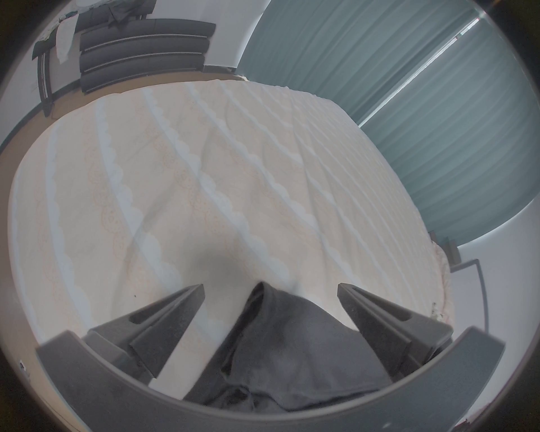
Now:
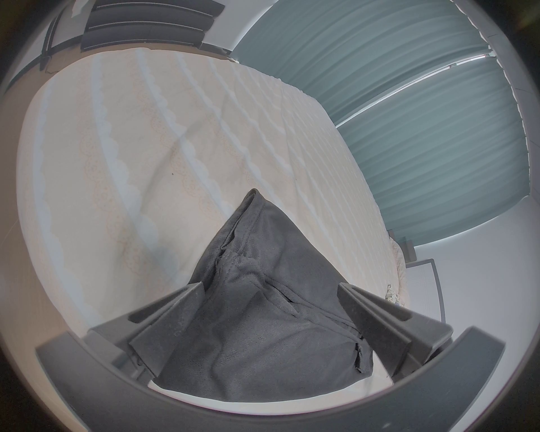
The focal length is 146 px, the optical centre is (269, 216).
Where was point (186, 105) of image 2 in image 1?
[150, 168]
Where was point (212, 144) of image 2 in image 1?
[188, 226]
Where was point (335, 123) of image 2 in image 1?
[358, 122]
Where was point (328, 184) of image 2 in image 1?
[365, 215]
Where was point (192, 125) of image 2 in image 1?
[156, 201]
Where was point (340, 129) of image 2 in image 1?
[365, 128]
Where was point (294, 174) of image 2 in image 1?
[319, 225]
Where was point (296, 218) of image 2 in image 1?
[323, 297]
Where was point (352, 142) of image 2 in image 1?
[380, 140]
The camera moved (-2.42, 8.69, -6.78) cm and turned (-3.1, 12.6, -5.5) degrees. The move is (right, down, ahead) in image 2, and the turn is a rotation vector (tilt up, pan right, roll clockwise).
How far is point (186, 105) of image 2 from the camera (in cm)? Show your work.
Same point in image 1: (150, 168)
Lens distortion: too large to triangulate
Estimated depth ~ 15.6 cm
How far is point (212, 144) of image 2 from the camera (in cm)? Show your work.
Same point in image 1: (188, 226)
Lens distortion: too large to triangulate
Estimated depth ~ 16.9 cm
